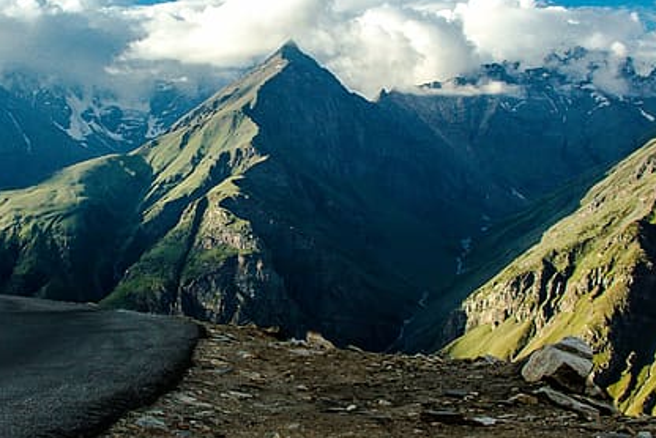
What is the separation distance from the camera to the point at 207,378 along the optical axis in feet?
64.0

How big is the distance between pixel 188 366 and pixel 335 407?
491 cm

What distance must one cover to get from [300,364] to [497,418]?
24.8ft

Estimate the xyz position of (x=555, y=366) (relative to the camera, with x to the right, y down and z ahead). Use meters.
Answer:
(5.18, 3.38, 19.41)

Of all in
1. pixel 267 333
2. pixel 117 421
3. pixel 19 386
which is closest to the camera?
pixel 117 421

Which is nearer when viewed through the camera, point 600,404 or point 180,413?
point 180,413

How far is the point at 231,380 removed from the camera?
64.7 feet

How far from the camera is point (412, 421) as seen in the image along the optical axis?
53.6 ft

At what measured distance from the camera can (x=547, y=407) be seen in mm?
17610

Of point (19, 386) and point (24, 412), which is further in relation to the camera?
point (19, 386)

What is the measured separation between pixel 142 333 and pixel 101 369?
7.65 meters

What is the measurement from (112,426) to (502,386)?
9.69 m

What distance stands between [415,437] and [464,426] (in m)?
1.40

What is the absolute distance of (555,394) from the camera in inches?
708

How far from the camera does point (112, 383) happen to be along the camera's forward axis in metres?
17.6

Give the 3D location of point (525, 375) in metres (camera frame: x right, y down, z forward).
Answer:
(4.66, 3.75, 20.10)

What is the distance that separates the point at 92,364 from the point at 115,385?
3.26 meters

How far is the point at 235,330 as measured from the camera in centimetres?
3101

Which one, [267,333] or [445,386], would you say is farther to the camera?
[267,333]

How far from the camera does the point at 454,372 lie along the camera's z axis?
21.6 m

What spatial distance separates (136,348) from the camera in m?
23.3

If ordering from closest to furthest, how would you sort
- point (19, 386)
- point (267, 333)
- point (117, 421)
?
point (117, 421) < point (19, 386) < point (267, 333)

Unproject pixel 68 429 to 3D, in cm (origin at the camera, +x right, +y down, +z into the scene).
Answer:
(-454, 365, 1337)
